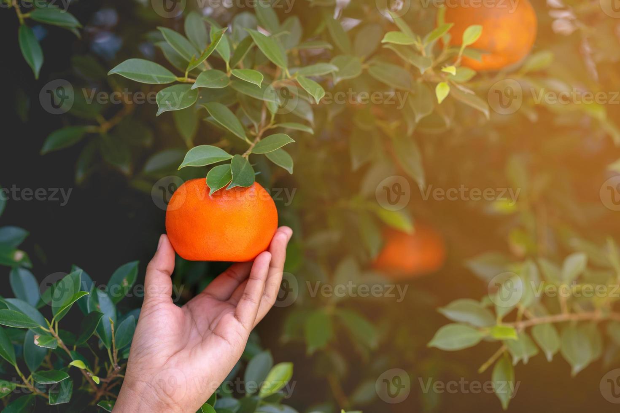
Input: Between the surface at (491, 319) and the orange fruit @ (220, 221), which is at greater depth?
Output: the surface at (491, 319)
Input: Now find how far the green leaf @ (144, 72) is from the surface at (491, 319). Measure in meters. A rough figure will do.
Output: about 0.32 meters
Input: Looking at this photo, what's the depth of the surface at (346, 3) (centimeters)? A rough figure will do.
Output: about 61 centimeters
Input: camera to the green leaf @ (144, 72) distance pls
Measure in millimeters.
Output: about 451 millimeters
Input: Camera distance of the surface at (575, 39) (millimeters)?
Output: about 649 millimeters
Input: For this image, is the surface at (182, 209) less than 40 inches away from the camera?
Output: yep
